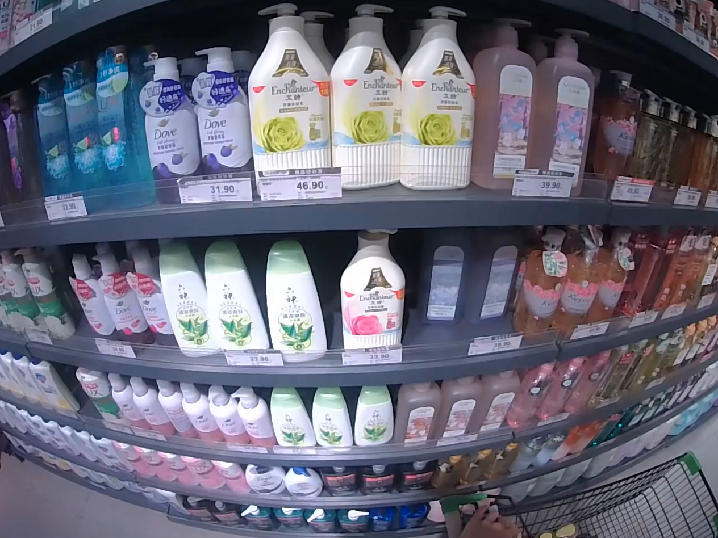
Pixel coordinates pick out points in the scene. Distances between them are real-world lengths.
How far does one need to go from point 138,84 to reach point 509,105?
0.51 m

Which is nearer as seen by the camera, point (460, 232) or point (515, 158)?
point (515, 158)

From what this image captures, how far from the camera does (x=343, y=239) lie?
50.9 centimetres

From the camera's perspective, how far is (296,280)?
0.51 m

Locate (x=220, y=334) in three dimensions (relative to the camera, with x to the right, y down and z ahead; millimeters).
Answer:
(-237, 114, 558)

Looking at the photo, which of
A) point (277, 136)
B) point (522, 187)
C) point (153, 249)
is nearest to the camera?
point (277, 136)

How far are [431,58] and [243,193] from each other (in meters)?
0.29

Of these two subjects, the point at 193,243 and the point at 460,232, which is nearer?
the point at 193,243

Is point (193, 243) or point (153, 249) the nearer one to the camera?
point (193, 243)

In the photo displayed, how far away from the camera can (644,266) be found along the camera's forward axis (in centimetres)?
58.5

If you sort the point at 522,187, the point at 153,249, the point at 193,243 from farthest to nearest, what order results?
1. the point at 153,249
2. the point at 193,243
3. the point at 522,187

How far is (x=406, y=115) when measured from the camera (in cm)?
40.8

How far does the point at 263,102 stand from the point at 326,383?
0.52 meters

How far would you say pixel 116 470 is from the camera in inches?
34.52

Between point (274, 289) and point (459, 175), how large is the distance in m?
0.31

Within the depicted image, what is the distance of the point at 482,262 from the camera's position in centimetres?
59.1

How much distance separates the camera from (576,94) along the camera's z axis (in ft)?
1.19

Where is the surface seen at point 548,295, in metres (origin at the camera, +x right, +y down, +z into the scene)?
(0.330, 0.050, 0.543)

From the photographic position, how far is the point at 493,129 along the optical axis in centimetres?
41.2

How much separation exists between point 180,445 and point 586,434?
1.24 meters

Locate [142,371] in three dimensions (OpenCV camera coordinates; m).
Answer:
(-0.492, 0.240, 0.661)

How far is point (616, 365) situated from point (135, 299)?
1.16 meters

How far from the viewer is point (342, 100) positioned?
0.39 m
